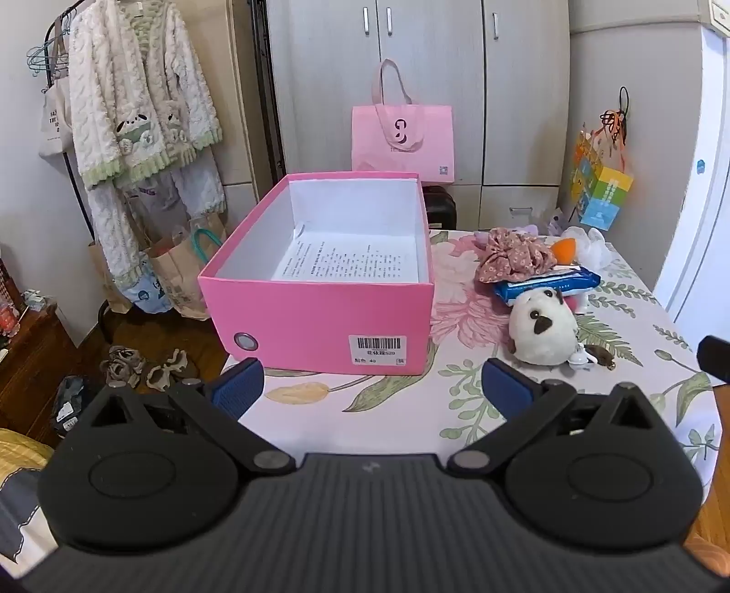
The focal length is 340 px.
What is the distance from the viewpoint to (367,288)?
0.850 ft

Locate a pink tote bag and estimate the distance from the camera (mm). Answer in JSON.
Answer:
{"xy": [404, 138], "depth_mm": 976}

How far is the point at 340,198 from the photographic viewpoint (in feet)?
1.687

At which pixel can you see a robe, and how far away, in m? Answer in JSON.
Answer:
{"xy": [136, 114], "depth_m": 0.719}

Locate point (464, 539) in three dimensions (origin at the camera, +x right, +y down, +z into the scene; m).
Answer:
(0.014, 0.039, 0.039)

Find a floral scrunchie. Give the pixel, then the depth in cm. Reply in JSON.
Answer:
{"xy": [513, 255], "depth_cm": 37.4}

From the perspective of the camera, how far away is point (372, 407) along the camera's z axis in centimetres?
29.1

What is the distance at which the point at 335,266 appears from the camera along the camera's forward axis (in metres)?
0.479

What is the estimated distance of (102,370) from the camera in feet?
3.476

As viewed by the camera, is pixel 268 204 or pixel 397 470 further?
pixel 268 204

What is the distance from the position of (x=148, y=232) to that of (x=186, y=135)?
657mm

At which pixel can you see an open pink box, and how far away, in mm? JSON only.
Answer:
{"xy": [319, 319], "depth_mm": 282}

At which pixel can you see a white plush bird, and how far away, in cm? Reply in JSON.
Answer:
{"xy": [542, 326], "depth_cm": 27.2}

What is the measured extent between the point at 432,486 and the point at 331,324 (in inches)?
9.31

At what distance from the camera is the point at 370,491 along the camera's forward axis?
5.0 centimetres

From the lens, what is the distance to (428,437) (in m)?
0.262

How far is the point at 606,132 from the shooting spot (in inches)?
29.37

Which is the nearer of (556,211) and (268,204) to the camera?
(268,204)

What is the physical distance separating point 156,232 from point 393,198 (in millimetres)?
1382

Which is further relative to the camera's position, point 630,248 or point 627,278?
point 630,248

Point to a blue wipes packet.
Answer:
(547, 283)

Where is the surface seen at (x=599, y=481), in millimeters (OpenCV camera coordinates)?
(42, 37, 43)

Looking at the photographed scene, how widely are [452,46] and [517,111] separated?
323 mm
